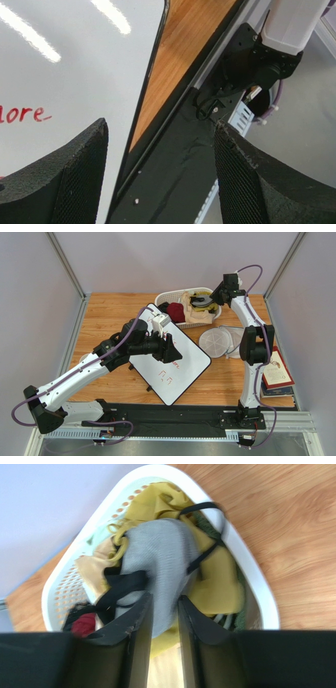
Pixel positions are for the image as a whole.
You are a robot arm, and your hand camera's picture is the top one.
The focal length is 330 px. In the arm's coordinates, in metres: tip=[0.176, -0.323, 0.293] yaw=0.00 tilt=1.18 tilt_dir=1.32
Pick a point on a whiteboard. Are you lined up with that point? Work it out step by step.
Whiteboard: at (93, 76)
Going straight down, the gripper lands at: (36, 150)
Offset right in the picture ≈ 0.016 m
Offset up in the picture ≈ 0.059 m
Picture right, in the arm's axes = (cos(yaw), sin(yaw)) = (cos(0.00), sin(0.00)) = (1.000, 0.000)
Picture up, in the arm's axes = (-sin(yaw), cos(yaw)) = (0.000, 1.000)
Move = offset right × picture right + offset up × picture up = 0.016 × (1.000, 0.000) + 0.059 × (0.000, 1.000) = (0.016, 0.059) m
New position = tip + move = (0.176, -0.323) + (0.016, 0.059) = (0.192, -0.264) m
Length of the move = √(0.016² + 0.059²) = 0.061 m
Lined up (within 0.02 m)? 0.061 ≥ 0.02, so no
